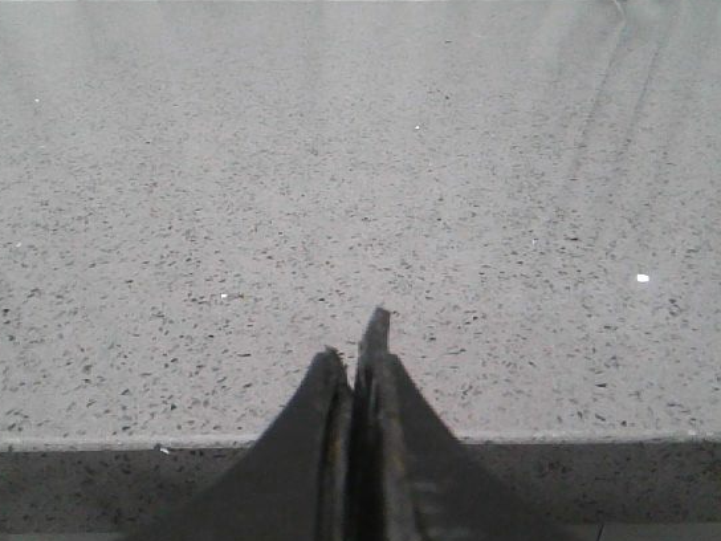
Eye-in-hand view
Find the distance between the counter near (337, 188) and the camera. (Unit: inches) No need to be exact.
Close to 13 in.
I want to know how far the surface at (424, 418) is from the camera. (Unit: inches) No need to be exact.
4 in or so.
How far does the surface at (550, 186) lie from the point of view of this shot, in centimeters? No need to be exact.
Roughly 32 cm from the viewpoint.
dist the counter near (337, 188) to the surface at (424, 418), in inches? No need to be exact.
Close to 9 in.
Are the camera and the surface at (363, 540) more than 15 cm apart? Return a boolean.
False
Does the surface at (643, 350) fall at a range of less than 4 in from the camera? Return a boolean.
False
